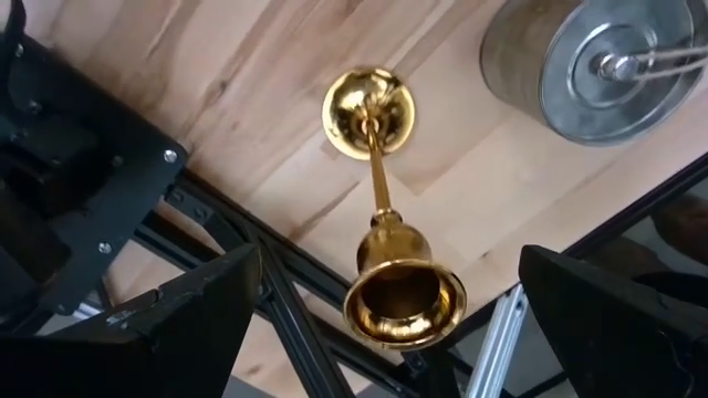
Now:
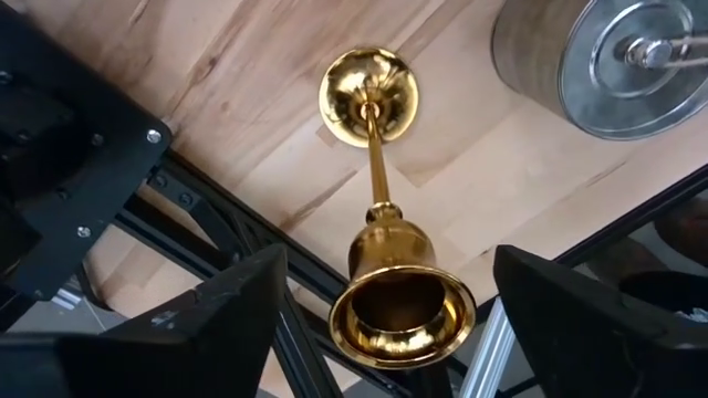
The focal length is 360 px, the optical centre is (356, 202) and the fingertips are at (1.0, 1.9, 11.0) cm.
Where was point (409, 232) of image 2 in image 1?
[409, 233]
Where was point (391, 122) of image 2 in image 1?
[390, 135]
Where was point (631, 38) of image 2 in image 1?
[602, 54]
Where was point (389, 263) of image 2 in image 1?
[391, 258]
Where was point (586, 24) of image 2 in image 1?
[561, 44]
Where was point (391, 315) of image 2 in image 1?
[394, 305]
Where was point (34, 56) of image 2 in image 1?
[61, 88]
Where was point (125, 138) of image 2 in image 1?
[143, 159]
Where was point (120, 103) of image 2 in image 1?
[138, 126]
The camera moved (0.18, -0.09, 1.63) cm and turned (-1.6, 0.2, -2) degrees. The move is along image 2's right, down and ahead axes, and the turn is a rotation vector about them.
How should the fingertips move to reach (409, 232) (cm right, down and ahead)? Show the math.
Same point in image 1: (409, 233)
Lens distortion: small
Without the rotation = (409, 233) rotated by (1.6, -0.2, 2) degrees = (407, 225)
Parallax in y = 225 − 232 = -7 px, too small to triangulate
Estimated depth ≈ 10.0 cm
Right of the camera = (x − centre x) × depth ÷ focal length = (409 − 356) × 10.0 ÷ 360 = 1.5 cm
Down from the camera = (y − centre y) × depth ÷ focal length = (232 − 202) × 10.0 ÷ 360 = 0.8 cm
From the fingertips = (right, down, depth) − fingertips = (1.5, 0.8, 10.0) − (1.0, 1.9, 11.0) = (0.5, -1.1, -1.0) cm
Is that point where the fingertips would close? maybe
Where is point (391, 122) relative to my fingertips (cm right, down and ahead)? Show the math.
Same point in image 1: (390, 135)
Lens distortion: small
Without the rotation = (390, 135) rotated by (1.6, -0.2, 2) degrees = (391, 126)
Parallax in y = 126 − 122 = 4 px, too small to triangulate
Estimated depth ≈ 24.4 cm
Right of the camera = (x − centre x) × depth ÷ focal length = (391 − 356) × 24.4 ÷ 360 = 2.4 cm
Down from the camera = (y − centre y) × depth ÷ focal length = (122 − 202) × 24.4 ÷ 360 = -5.4 cm
From the fingertips = (right, down, depth) − fingertips = (2.4, -5.4, 24.4) − (1.0, 1.9, 11.0) = (1.4, -7.3, 13.4) cm
Is that point where the fingertips would close? no
